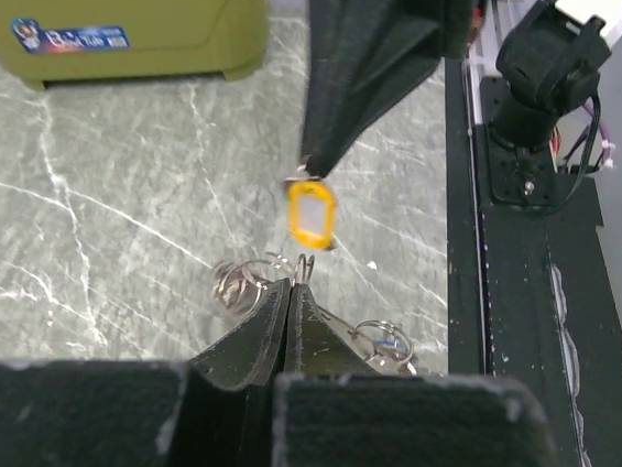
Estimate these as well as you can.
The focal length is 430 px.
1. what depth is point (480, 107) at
53.2 cm
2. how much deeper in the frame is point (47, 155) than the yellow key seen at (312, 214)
30.2 cm
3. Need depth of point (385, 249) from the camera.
43.0 cm
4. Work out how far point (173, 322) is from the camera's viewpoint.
39.1 cm
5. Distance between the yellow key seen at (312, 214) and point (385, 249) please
24.4 cm
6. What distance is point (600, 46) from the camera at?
36.7 cm
